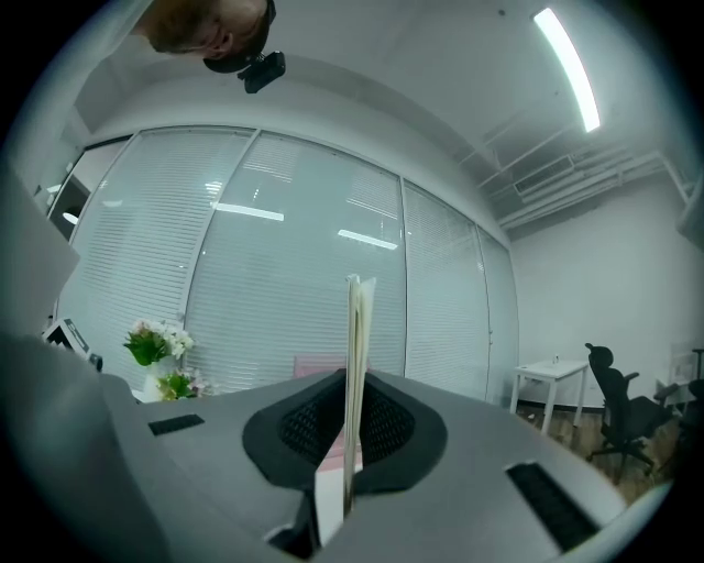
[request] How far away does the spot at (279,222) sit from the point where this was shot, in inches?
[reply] It's roughly 30.0 inches from the lens.
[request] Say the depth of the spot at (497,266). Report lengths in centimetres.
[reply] That's 182.6 centimetres.
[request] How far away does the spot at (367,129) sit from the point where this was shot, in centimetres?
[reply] The depth is 129.7 centimetres.
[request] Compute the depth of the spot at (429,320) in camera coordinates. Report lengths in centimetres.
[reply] It's 103.5 centimetres away.
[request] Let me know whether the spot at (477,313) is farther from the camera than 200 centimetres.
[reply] Nope
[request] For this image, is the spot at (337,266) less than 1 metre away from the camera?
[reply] Yep
